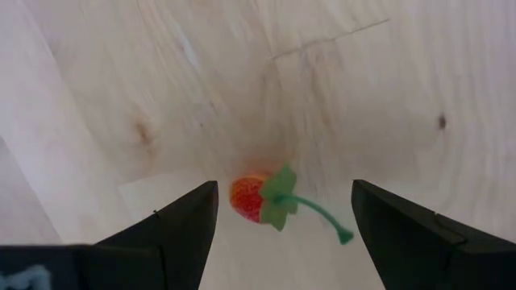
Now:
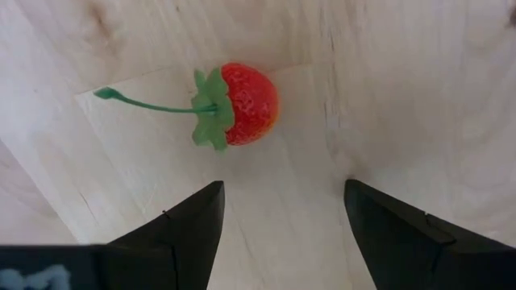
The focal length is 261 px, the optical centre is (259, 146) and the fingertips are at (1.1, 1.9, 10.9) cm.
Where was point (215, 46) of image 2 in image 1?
[229, 148]
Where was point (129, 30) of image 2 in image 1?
[164, 138]
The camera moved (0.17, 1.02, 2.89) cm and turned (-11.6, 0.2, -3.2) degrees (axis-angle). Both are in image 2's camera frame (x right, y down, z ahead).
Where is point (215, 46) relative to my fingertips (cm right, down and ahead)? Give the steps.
Same point in image 1: (229, 148)
Lens distortion: small
Corrected for the turn = (229, 148) rotated by (11.6, -0.2, 3.2) degrees = (229, 93)
Shift in y = 93 - 46 = 47 px
Pixels from centre = 93 - 146 = -53 px
Depth = (focal length × move down - pixels from centre × move ahead) / shift = (261 × 1.02 - (-53) × 2.89) / 47 = (266.22 - (-153.17)) / 47 = 419.39 / 47 = 8.9 cm
Right of the camera = (x - centre x) × depth / focal length = (215 - 259) × 8.9 / 261 = -1.5 cm
Down from the camera = (y - centre y) × depth / focal length = (46 - 146) × 8.9 / 261 = -3.4 cm
From the fingertips = (right, down, depth) - fingertips = (-1.5, -3.4, 8.9) - (1.1, 1.9, 10.9) = (-2.6, -5.3, -2.0) cm
Between the fingers? no
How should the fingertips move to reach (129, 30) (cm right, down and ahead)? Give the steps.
Same point in image 1: (164, 138)
Lens distortion: small
Corrected for the turn = (164, 138) rotated by (11.6, -0.2, 3.2) degrees = (162, 78)
Shift in y = 78 - 30 = 48 px
Pixels from centre = 78 - 146 = -68 px
Depth = (focal length × move down - pixels from centre × move ahead) / shift = (261 × 1.02 - (-68) × 2.89) / 48 = (266.22 - (-196.52)) / 48 = 462.74 / 48 = 9.6 cm
Right of the camera = (x - centre x) × depth / focal length = (129 - 259) × 9.6 / 261 = -4.8 cm
Down from the camera = (y - centre y) × depth / focal length = (30 - 146) × 9.6 / 261 = -4.3 cm
From the fingertips = (right, down, depth) - fingertips = (-4.8, -4.3, 9.6) - (1.1, 1.9, 10.9) = (-5.9, -6.2, -1.3) cm
Between the fingers? no
